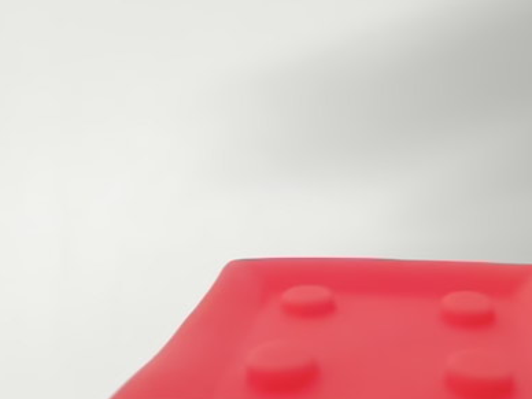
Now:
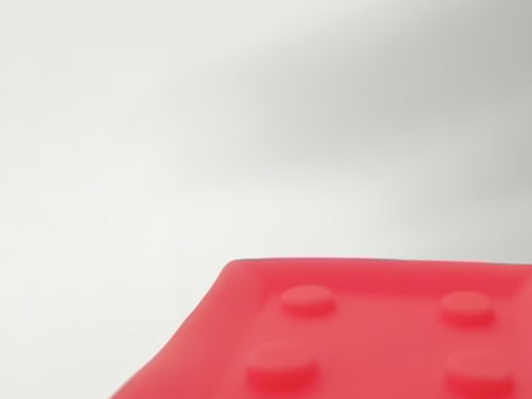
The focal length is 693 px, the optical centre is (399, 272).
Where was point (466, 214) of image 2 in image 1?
[340, 167]
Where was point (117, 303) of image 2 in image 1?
out of view
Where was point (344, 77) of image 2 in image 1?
[217, 27]
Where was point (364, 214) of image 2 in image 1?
[240, 164]
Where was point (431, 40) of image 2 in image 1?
out of view
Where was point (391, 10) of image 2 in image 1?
out of view
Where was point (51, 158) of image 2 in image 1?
out of view
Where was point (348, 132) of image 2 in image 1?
[223, 81]
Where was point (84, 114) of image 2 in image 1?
out of view
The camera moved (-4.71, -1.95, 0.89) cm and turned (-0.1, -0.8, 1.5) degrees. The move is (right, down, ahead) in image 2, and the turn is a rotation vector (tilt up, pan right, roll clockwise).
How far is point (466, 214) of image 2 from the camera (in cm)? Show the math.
In image 1: (340, 167)
Lens distortion: small
Without the rotation = (340, 167) rotated by (0.1, 0.8, -1.5) degrees = (347, 167)
Shift in x = 347 - 466 = -119 px
Pixels from centre = 347 - 399 = -52 px
Depth = (focal length * move right - pixels from centre * move ahead) / shift = (693 * (-4.71) - (-52) * 0.89) / (-119) = (-3264.03 - (-46.28)) / (-119) = -3217.75 / (-119) = 27.0 cm
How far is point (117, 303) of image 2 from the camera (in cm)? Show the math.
In image 1: out of view, so can't triangulate
Estimated depth ≈ 28.1 cm
